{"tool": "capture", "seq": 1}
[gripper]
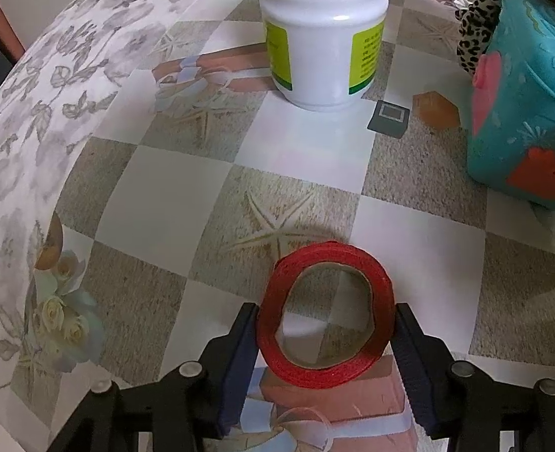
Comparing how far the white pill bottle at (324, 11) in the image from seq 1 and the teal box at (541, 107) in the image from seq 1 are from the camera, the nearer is the teal box.
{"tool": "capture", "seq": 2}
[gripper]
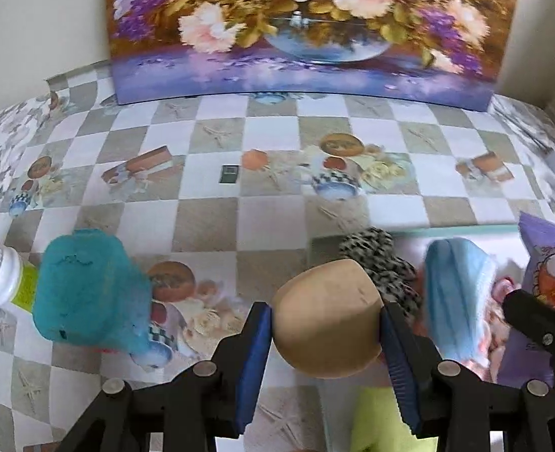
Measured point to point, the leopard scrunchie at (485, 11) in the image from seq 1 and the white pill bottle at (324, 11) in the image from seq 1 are eleven centimetres apart.
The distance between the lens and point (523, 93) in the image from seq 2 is forty-five centimetres.
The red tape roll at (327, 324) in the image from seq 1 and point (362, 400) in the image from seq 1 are four centimetres apart.
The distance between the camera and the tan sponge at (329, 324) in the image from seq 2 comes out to eleven centimetres.
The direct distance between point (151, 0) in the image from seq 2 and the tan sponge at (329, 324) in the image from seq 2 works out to forty-three centimetres.
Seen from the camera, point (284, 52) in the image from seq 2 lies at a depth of thirty-seven centimetres.
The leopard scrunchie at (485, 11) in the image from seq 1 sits twelve centimetres from the camera.
